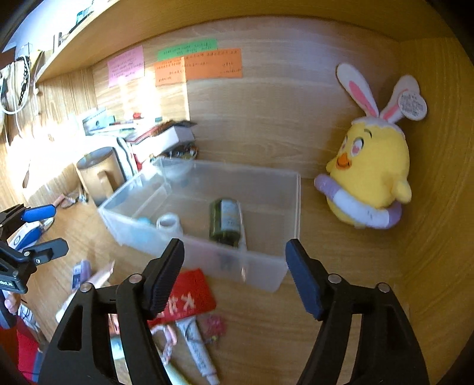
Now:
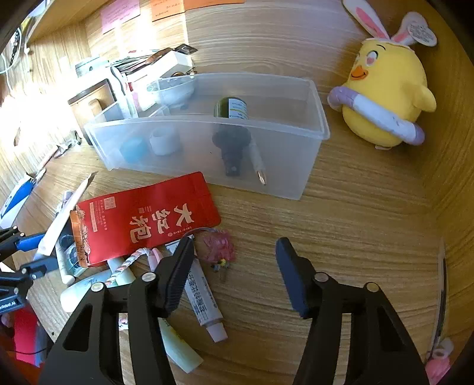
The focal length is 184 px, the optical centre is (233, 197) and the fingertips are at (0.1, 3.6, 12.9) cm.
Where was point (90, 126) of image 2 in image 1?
[104, 213]
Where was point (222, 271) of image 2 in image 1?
[216, 342]
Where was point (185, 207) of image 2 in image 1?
[190, 296]
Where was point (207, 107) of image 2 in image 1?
[205, 188]
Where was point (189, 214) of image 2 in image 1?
[193, 301]
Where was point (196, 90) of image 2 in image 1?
[195, 169]
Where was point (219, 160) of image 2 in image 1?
[215, 256]
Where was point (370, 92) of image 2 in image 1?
[352, 184]
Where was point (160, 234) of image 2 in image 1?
[171, 315]
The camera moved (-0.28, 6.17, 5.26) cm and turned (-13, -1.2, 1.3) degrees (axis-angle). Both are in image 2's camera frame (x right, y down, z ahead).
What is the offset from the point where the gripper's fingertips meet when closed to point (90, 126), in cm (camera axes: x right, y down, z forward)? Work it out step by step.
Same point in image 1: (104, 213)
Lens distortion: too large to triangulate
Estimated depth ~ 15.6 cm
Right of the camera ~ -17.0 cm
Down from the camera ~ -8.3 cm
Offset = (right, down, depth) - fingertips = (-17.0, -8.3, 15.6) - (0.1, 3.6, 12.9) = (-17.1, -11.9, 2.7) cm
Would the fingertips close on that exact spot? no
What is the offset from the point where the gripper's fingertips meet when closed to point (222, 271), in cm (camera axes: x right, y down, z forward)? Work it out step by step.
Same point in image 1: (216, 342)
Lens distortion: too large to triangulate
Estimated depth ~ 12.7 cm
Right of the camera ~ -0.8 cm
Down from the camera ~ 5.5 cm
Offset = (right, down, depth) - fingertips = (-0.8, 5.5, 12.7) - (0.1, 3.6, 12.9) = (-0.9, 1.9, -0.2) cm
Would the fingertips close on that exact spot? maybe
